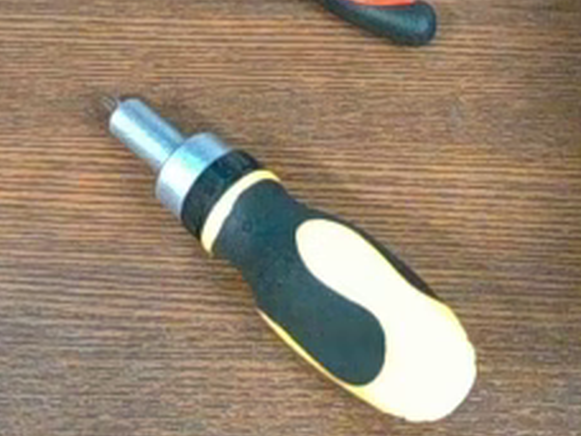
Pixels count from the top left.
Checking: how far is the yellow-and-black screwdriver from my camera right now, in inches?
6.8
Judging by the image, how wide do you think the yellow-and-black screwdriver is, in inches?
0.9
